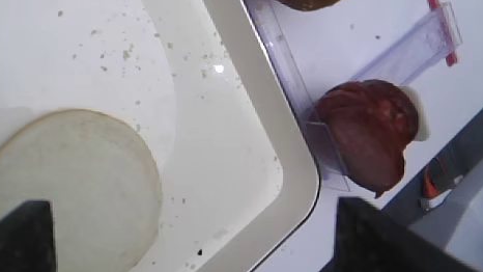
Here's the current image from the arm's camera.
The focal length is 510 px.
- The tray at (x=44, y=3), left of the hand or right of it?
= left
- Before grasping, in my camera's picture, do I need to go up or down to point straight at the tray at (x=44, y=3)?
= up
